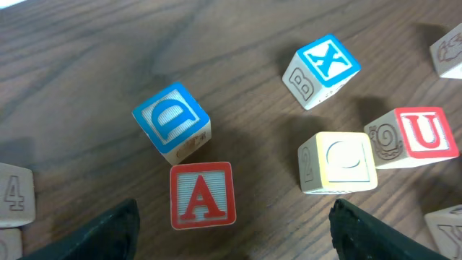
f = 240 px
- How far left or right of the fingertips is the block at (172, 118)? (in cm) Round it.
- Should be 3 centimetres to the left.
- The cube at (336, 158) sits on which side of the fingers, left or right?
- I'm going with right.
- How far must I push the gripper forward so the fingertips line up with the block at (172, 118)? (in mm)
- Approximately 38 millimetres.
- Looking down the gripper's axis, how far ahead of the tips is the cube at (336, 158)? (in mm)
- About 30 millimetres, forward only.
